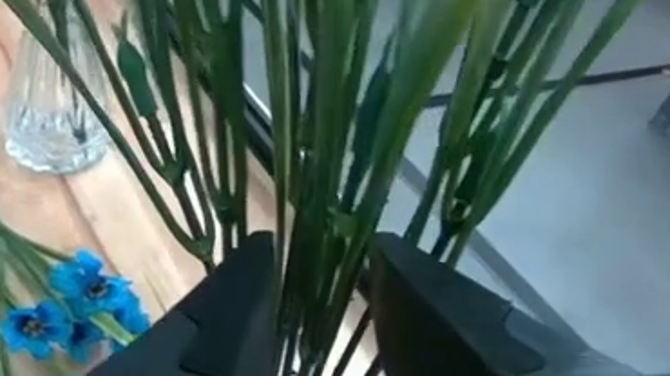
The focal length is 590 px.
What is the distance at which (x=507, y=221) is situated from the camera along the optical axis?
1964mm

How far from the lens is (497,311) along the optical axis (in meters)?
0.076

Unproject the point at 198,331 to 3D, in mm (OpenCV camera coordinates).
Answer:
(-16, 16, 67)

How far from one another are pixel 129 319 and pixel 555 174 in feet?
7.152

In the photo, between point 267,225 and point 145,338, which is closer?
point 145,338

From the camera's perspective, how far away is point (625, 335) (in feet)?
5.639

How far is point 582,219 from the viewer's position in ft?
6.846

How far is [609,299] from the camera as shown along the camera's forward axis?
181.1cm

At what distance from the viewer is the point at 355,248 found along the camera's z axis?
0.107 meters

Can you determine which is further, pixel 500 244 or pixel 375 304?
pixel 500 244

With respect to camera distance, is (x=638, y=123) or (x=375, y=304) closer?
(x=375, y=304)

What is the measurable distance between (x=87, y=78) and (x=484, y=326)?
13.50 inches

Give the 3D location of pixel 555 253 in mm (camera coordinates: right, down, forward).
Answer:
(676, 202, 1901)

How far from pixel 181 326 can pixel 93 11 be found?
540 millimetres

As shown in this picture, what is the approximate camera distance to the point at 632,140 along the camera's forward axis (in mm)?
2627

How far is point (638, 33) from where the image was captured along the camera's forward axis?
372.9 cm

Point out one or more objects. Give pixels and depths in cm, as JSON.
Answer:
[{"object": "single blue spray", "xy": [29, 317], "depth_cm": 25.1}]

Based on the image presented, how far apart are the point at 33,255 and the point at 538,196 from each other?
6.574 feet
